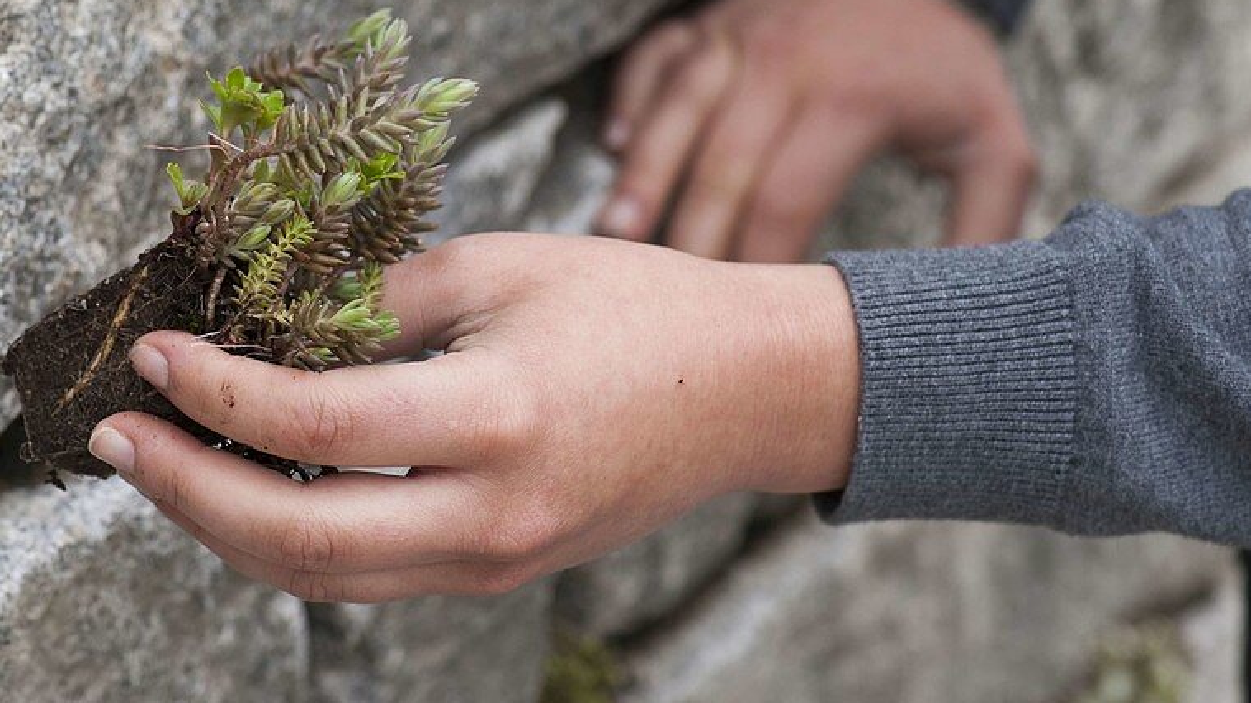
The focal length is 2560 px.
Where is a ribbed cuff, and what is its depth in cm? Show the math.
Location: (963, 383)
Edge pixels: (948, 518), (972, 250)
Span in the image = √((972 − 948)² + (518 − 250)²) = 269 px
Physical span ≈ 6.3 cm
Distance = focal length × physical span ÷ span in the image = 2560 × 6.3 ÷ 269 = 60.0 cm
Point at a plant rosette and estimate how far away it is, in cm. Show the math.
Location: (259, 236)
Edge pixels: (23, 457), (471, 80)
Span in the image = √((471 − 23)² + (457 − 80)²) = 586 px
Physical span ≈ 12.7 cm
Distance = focal length × physical span ÷ span in the image = 2560 × 12.7 ÷ 586 = 55.5 cm
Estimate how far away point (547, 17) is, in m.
0.779
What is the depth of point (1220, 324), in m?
0.581
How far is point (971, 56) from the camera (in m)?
0.882
